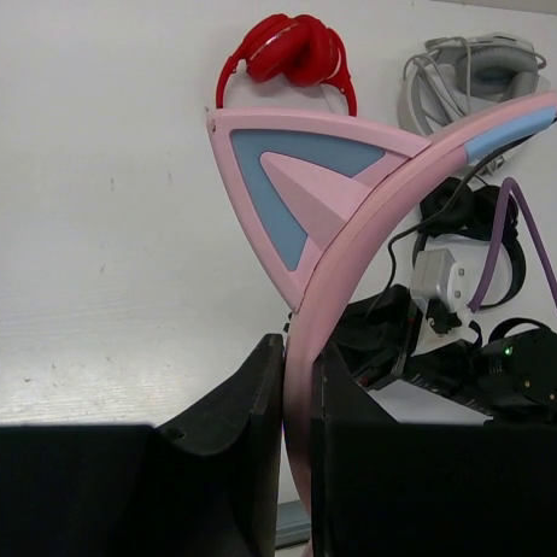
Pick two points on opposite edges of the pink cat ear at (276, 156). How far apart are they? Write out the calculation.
Physical span ~ 3.9 cm
Opposite edges: (219, 110), (350, 216)
Apparent span = sqrt((350 - 219)**2 + (216 - 110)**2) = 169 px
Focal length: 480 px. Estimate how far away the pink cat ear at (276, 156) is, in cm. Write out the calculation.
Depth = focal length * physical span / apparent span = 480 * 3.9 / 169 = 11.1 cm
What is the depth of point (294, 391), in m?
0.116
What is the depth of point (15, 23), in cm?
55.6
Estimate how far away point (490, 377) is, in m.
0.370
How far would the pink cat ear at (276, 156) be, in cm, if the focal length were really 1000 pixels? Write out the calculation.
Depth = focal length * physical span / apparent span = 1000 * 3.9 / 169 = 23.1 cm
